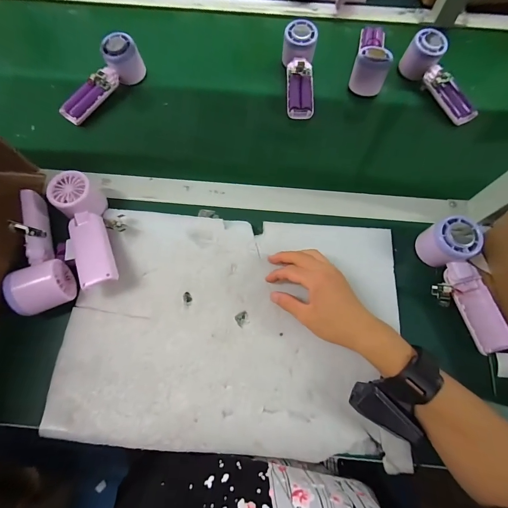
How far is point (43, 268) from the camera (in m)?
0.338
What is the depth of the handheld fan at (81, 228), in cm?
37.6
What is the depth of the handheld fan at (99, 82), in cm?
48.1
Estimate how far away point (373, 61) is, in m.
0.485
